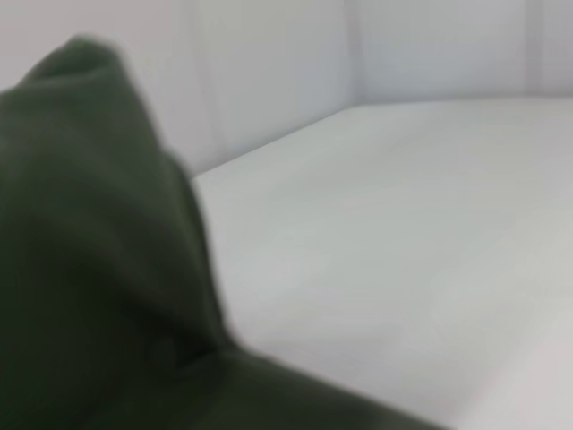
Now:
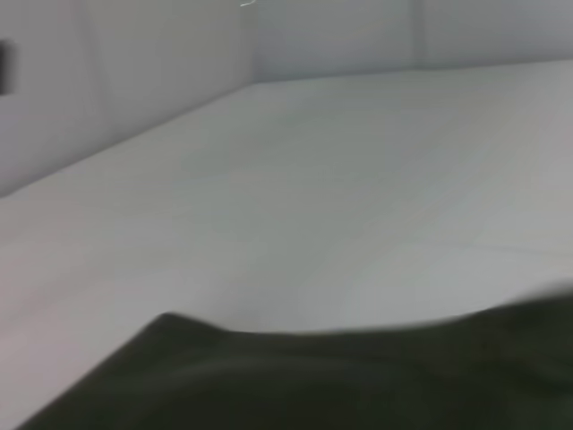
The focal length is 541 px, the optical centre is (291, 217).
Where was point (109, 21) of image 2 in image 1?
[234, 41]
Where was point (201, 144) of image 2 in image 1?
[316, 163]
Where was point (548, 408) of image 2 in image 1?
out of view
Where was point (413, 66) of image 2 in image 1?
[543, 87]
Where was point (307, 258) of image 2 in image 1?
[438, 296]
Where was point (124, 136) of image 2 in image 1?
[240, 151]
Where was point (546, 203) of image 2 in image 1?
out of view
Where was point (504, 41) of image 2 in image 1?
out of view
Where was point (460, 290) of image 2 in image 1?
out of view
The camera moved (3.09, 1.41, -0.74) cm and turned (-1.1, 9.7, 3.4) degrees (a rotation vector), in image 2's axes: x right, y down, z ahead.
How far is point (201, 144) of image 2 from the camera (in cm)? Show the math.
In image 1: (316, 163)
Lens distortion: small
Without the rotation = (316, 163) rotated by (1.1, -9.7, -3.4) degrees = (220, 153)
Parallax in x = 220 - 201 = 19 px
Pixels from centre = 220 - 291 = -71 px
Depth = (focal length × move right - pixels from centre × move ahead) / parallax = (541 × 3.09 - (-71) × (-0.74)) / 19 = (1671.69 - 52.54) / 19 = 1619.15 / 19 = 85.2 cm
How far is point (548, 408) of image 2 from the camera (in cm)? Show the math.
In image 1: out of view, so can't triangulate
Depth ≈ 24.6 cm
